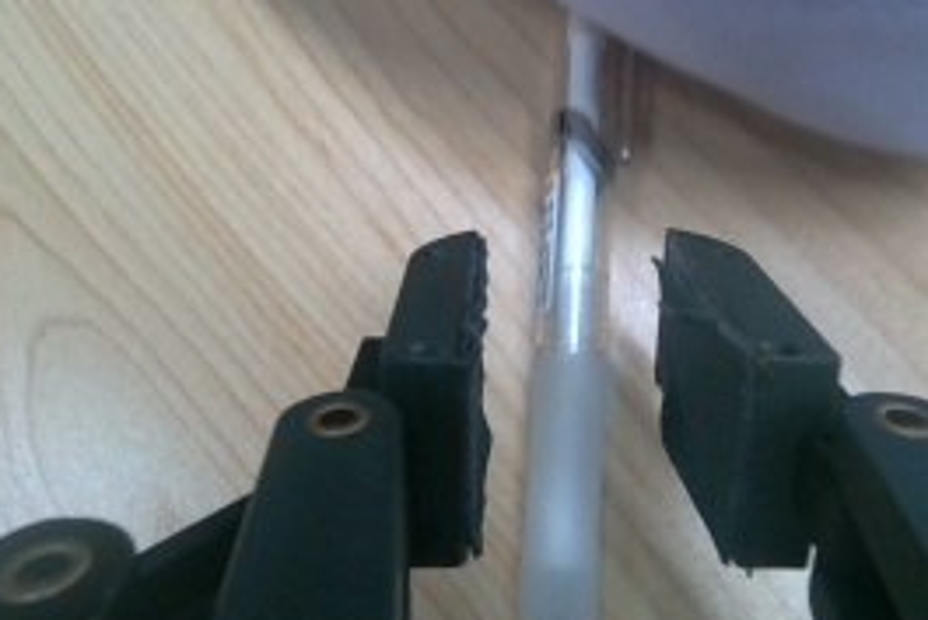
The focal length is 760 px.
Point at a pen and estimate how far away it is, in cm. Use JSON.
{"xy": [555, 579], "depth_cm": 10.6}
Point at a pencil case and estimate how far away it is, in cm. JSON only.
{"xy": [912, 33], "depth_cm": 9.6}
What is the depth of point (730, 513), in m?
0.076
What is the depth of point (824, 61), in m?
0.102
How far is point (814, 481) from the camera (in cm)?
7.2
